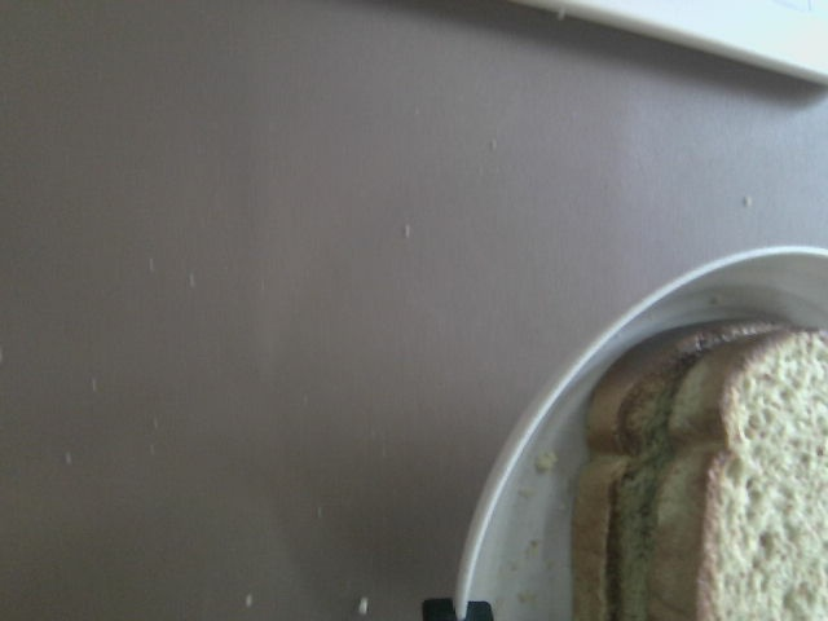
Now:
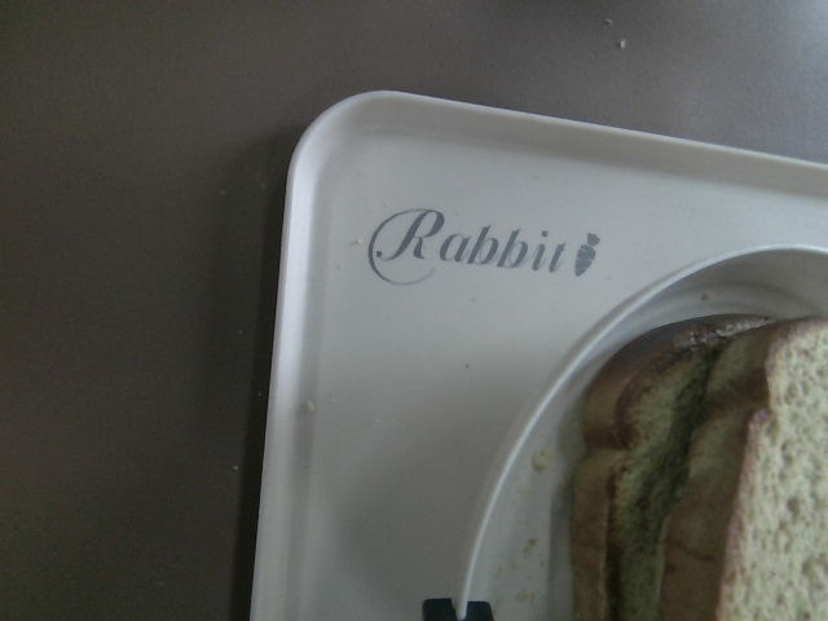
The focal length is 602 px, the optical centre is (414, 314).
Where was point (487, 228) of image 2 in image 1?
out of view
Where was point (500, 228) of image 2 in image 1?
out of view
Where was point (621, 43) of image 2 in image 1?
out of view
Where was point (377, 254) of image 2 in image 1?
out of view
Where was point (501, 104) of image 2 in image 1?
out of view
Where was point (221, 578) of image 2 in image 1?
out of view
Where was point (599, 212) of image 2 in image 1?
out of view
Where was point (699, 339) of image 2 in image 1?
moved
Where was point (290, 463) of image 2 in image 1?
out of view
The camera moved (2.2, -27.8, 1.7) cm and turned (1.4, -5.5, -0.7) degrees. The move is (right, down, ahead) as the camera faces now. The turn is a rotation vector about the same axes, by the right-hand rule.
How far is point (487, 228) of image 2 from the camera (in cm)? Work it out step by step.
Same point in image 1: out of view, so can't triangulate
Depth ≈ 22.1 cm
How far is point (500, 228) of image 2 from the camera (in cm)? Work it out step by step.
Same point in image 1: out of view, so can't triangulate
Depth ≈ 22.3 cm
